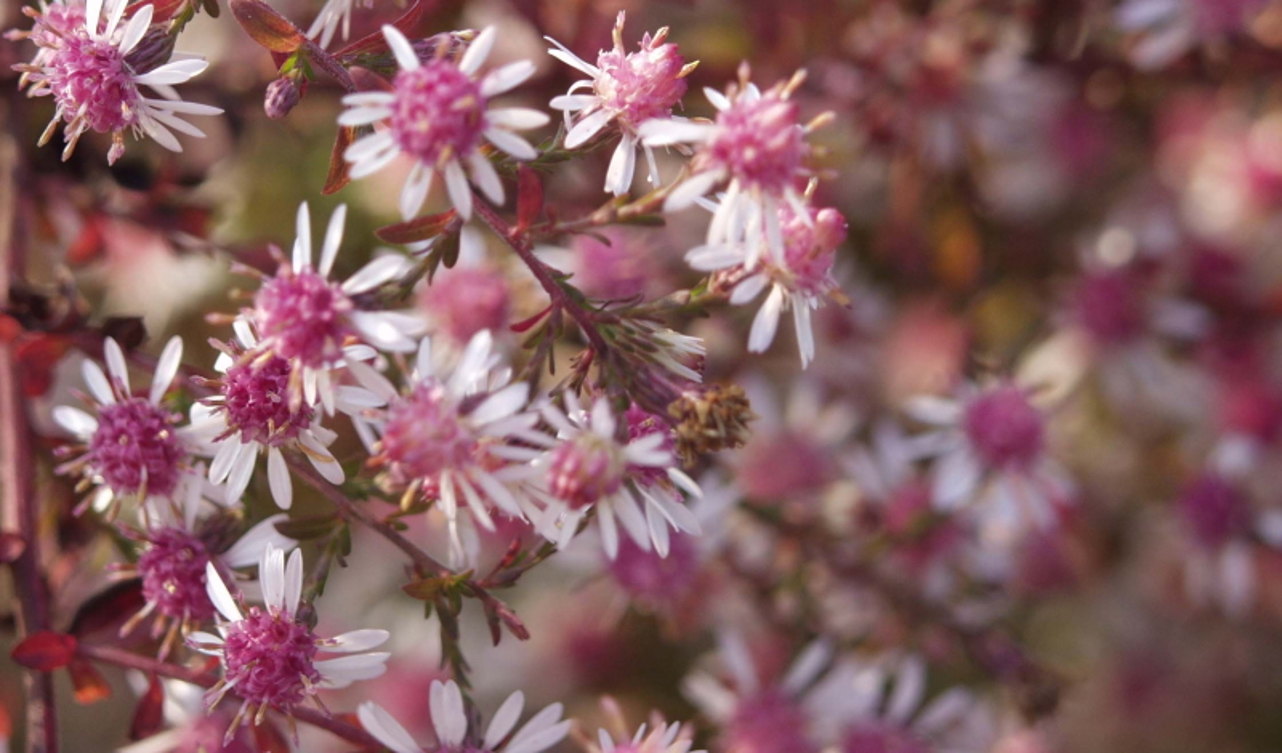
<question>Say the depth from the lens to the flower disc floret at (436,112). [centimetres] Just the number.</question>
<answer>10.3</answer>
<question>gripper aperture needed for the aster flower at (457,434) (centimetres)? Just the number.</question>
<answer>1.2</answer>
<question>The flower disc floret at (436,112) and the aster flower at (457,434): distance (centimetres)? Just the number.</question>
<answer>2.0</answer>
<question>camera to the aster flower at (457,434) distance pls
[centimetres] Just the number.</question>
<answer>10.5</answer>
